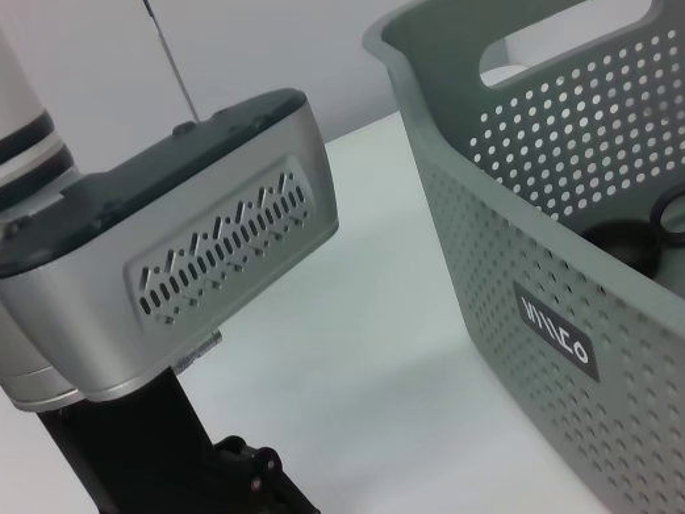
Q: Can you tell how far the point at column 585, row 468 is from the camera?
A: 0.354m.
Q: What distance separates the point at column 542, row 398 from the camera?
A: 0.365m.
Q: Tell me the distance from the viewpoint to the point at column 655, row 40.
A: 0.475m.
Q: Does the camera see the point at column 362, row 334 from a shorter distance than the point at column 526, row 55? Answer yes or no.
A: Yes.
